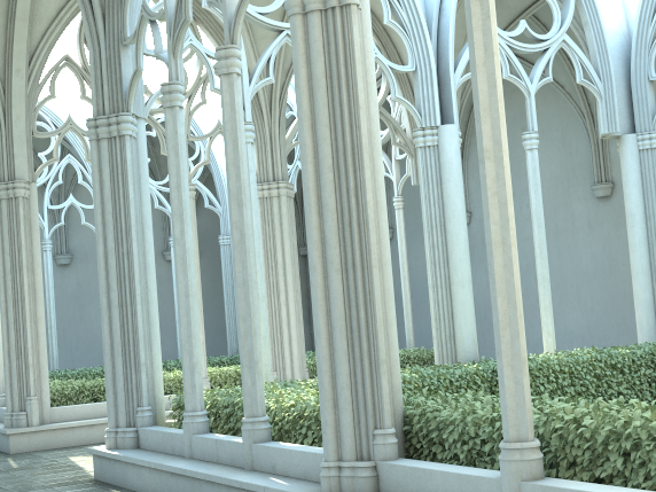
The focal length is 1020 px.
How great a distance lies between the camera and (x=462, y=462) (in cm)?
719

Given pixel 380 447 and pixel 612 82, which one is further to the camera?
pixel 612 82

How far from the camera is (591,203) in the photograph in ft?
73.6

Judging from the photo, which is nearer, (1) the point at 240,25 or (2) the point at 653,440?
(2) the point at 653,440

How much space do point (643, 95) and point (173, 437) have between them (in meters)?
9.46

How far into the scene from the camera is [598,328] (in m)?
22.3

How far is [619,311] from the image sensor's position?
2181 centimetres

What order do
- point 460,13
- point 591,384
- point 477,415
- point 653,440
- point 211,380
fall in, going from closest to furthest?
point 653,440
point 477,415
point 591,384
point 211,380
point 460,13

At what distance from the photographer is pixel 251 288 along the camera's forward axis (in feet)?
28.9

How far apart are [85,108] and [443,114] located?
50.2 ft

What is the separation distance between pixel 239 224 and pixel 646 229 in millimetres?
8805

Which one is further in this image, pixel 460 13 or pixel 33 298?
pixel 460 13

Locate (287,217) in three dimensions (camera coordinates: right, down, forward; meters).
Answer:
(-0.71, -0.49, 17.57)

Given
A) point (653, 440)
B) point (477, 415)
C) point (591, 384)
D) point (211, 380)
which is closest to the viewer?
point (653, 440)

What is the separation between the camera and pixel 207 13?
1740 cm

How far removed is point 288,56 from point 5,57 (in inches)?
193

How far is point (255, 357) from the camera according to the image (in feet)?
28.7

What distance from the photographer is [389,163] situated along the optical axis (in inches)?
849

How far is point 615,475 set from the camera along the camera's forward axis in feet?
19.7

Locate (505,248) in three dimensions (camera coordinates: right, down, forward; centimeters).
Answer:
(103, 1, 600)

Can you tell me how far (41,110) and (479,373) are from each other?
1556 centimetres

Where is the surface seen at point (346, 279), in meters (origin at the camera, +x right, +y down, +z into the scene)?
(0.13, 0.24, 7.26)

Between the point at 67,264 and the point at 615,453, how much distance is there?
24.5m
